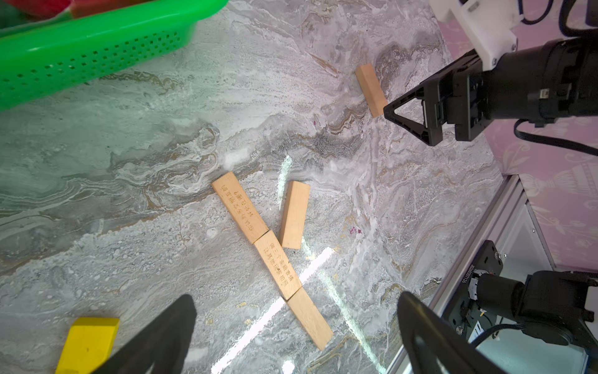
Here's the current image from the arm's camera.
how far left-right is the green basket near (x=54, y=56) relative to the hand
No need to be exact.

Probably 5 inches to the left.

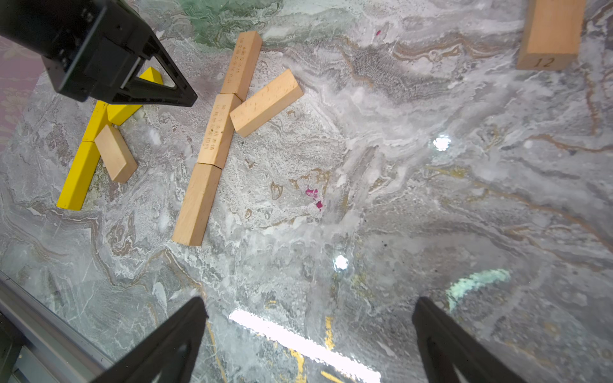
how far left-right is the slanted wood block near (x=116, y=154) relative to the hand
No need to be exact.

Probably 10 inches to the left.

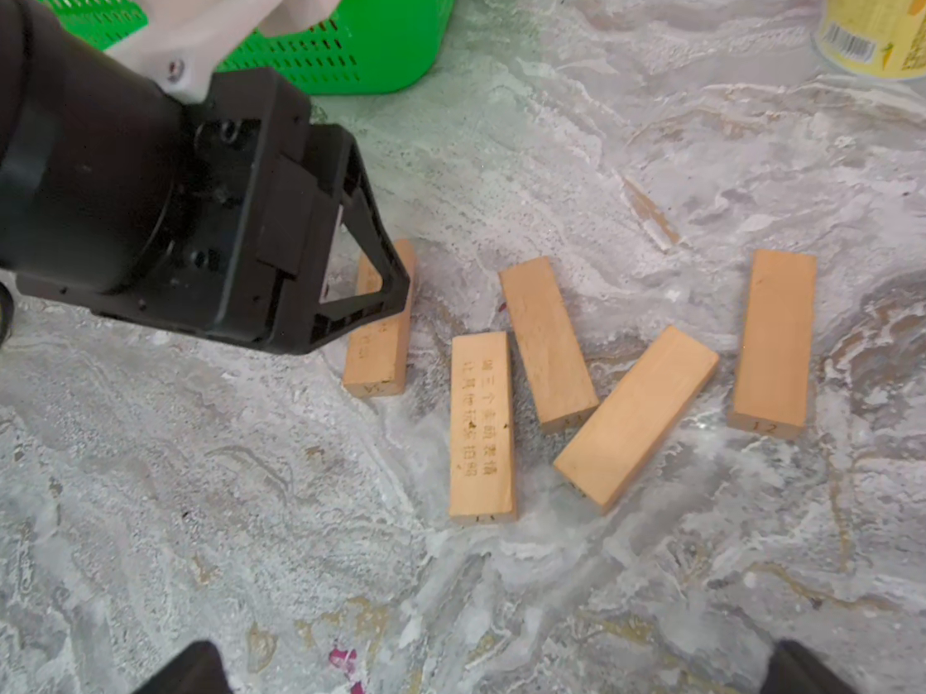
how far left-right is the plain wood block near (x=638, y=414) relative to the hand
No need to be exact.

Probably 2 inches to the right.

